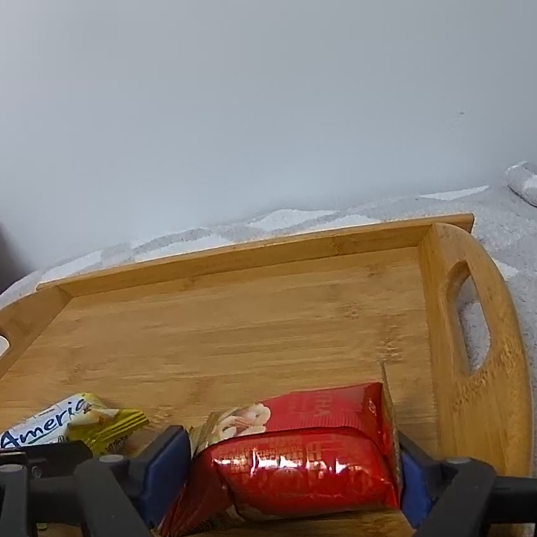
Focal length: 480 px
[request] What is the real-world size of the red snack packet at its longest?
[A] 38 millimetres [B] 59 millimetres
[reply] [B] 59 millimetres
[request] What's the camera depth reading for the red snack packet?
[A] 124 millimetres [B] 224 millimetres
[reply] [A] 124 millimetres
